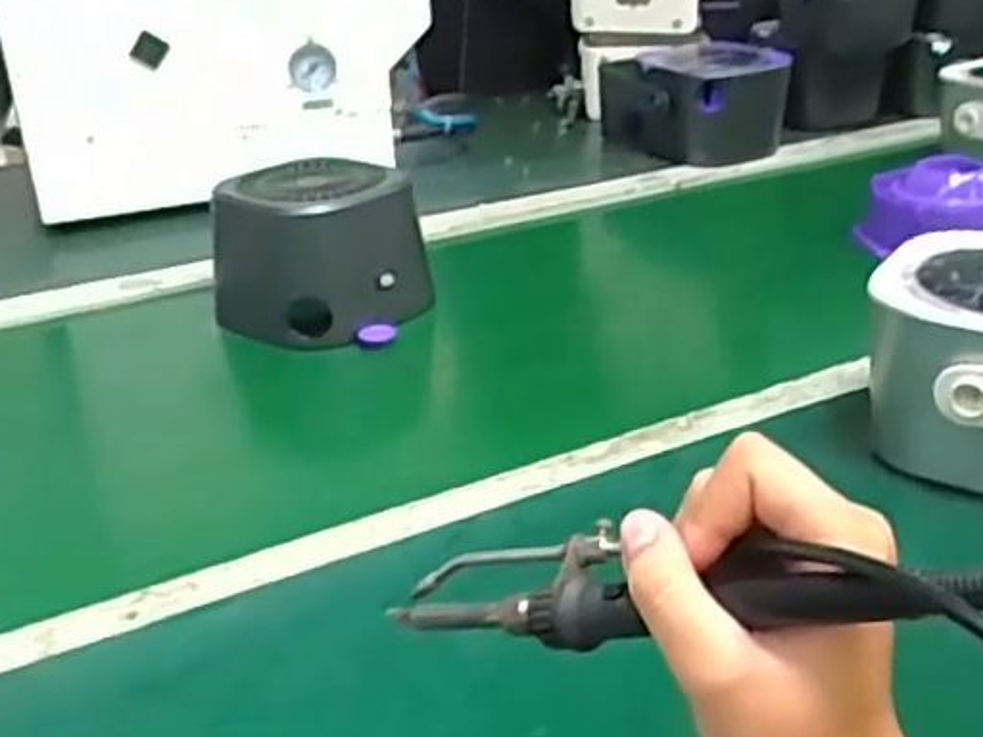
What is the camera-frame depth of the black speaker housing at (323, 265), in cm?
84.6
